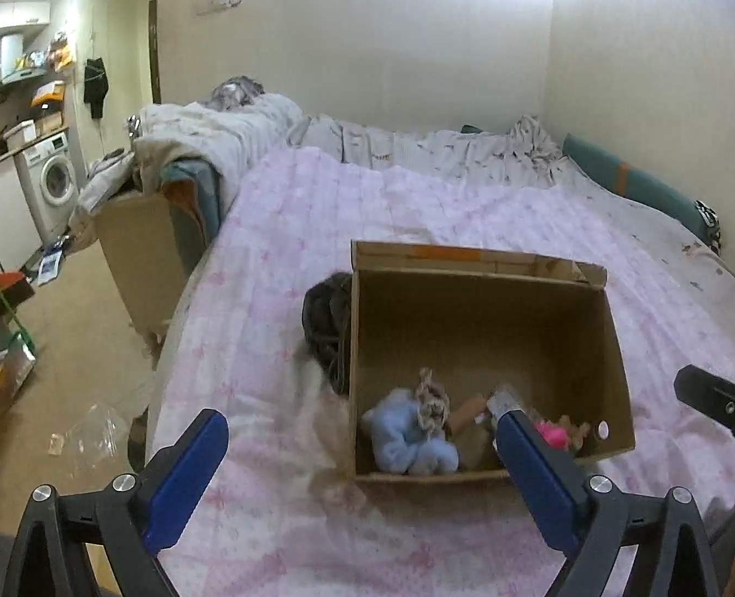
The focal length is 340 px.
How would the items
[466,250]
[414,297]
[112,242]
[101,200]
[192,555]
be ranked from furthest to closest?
[112,242], [101,200], [466,250], [414,297], [192,555]

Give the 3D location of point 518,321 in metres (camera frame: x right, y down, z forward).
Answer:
(0.184, 0.027, 0.379)

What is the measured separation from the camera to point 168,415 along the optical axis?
1.092 feet

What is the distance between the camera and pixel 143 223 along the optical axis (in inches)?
27.12

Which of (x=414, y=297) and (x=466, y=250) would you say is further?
(x=466, y=250)

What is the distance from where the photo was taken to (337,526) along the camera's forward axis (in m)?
0.242

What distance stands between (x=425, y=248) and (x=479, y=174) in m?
0.800

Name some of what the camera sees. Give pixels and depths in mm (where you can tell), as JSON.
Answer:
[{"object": "rumpled grey duvet", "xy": [420, 145], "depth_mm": 1142}, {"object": "pink soft toy", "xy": [552, 432], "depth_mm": 281}, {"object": "washing machine", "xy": [54, 182]}, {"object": "patterned brown scrunchie", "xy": [431, 405], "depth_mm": 290}, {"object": "dark grey cloth", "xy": [325, 326], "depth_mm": 406}, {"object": "open cardboard box", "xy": [476, 320], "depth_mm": 379}]

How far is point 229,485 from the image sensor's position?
0.259 m

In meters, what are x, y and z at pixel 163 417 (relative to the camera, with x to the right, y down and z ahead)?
(-0.243, 0.139, 0.330)

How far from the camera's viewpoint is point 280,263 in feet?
1.753

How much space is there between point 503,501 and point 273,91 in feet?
5.698

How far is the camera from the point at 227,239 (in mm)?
518

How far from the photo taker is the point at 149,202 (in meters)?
0.651

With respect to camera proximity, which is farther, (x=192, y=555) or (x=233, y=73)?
(x=233, y=73)

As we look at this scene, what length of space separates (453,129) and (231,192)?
4.722ft

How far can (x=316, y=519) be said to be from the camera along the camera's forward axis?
0.244m

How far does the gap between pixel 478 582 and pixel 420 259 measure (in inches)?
16.07
